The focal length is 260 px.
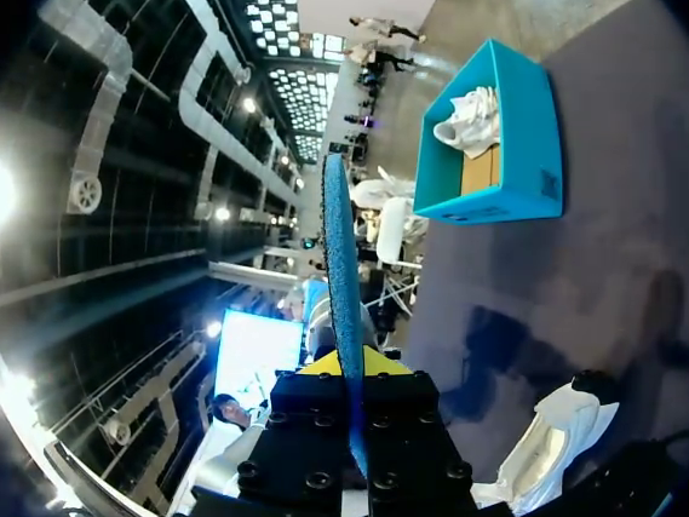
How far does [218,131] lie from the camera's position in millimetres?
5326

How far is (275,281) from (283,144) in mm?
4142

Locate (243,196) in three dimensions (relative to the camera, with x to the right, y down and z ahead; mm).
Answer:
(-3067, -1858, 7176)

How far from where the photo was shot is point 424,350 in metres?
0.739

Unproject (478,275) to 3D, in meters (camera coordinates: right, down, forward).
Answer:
(0.301, 0.039, 0.516)

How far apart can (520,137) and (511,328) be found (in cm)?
32.4

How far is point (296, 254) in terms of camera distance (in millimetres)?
7076

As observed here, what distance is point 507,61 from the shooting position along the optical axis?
0.851 ft

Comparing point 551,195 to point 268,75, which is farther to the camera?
point 268,75

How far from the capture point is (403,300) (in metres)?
3.016

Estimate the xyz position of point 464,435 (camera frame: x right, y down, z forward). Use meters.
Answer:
(0.256, 0.389, 0.413)

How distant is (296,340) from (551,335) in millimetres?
1808

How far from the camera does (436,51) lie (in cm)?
273.1

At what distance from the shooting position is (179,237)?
16.825 feet

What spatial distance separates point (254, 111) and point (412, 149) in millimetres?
5587

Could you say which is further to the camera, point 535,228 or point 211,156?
point 211,156

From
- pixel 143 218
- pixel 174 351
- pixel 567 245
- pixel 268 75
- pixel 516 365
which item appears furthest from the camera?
pixel 268 75

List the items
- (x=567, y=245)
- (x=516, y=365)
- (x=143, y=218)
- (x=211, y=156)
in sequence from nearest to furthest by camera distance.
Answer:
(x=567, y=245) → (x=516, y=365) → (x=143, y=218) → (x=211, y=156)

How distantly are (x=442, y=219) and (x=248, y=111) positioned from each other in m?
7.812

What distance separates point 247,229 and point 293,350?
20.030 ft

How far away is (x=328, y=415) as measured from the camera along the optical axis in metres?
0.073

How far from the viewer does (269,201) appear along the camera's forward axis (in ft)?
23.745

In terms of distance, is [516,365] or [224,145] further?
[224,145]
